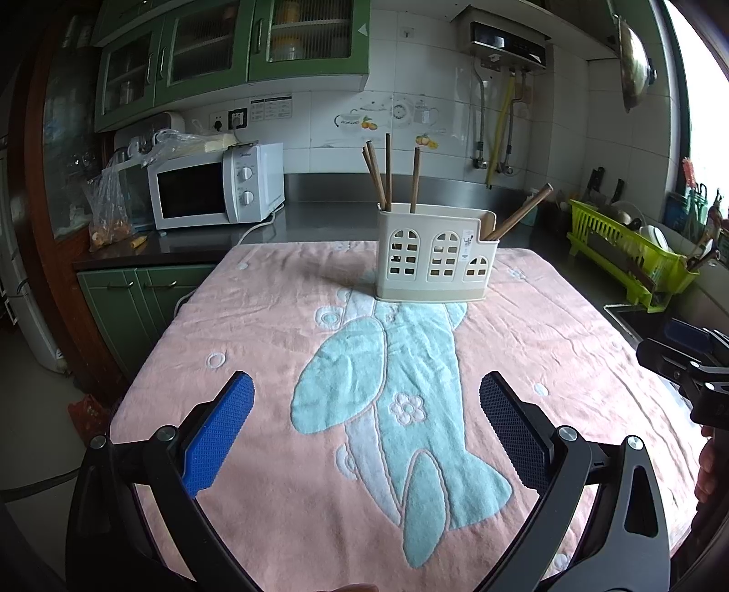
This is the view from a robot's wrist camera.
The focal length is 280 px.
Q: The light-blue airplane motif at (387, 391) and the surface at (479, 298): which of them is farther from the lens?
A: The more distant is the surface at (479, 298).
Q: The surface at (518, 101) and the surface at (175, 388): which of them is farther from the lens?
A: The more distant is the surface at (518, 101).
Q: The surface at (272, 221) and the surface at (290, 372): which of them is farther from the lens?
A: The more distant is the surface at (272, 221).
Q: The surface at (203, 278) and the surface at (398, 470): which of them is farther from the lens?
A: The more distant is the surface at (203, 278).
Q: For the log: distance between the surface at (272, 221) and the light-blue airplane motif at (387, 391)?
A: Around 72.1 cm, point to point.
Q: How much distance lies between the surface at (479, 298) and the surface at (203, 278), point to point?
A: Around 69.6 cm, point to point.
